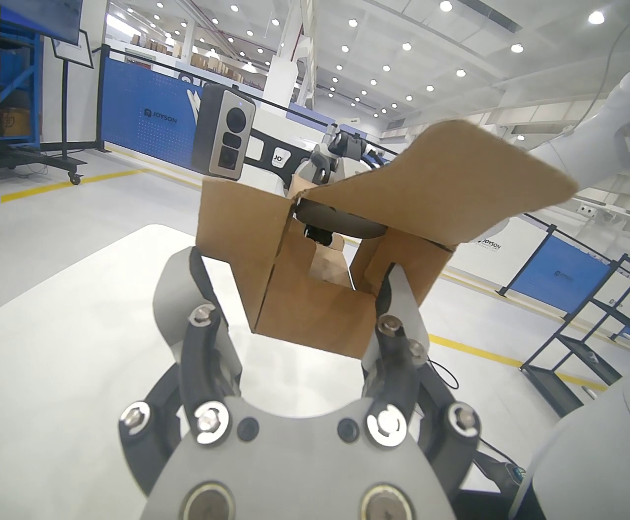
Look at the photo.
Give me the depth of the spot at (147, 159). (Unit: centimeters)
Roughly 292.5 cm.
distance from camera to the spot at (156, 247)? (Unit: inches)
Roughly 19.6 in.
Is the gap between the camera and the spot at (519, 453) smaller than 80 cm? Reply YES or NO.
NO.
